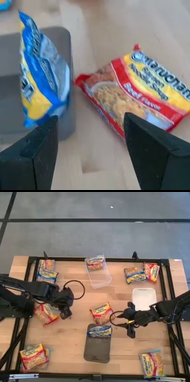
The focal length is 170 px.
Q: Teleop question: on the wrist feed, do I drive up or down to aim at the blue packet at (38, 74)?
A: up
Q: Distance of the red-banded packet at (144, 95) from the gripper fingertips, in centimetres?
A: 13.3
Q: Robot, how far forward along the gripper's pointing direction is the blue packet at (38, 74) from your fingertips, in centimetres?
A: 5.8
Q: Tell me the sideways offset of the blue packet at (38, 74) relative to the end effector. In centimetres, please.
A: 4.1 to the left
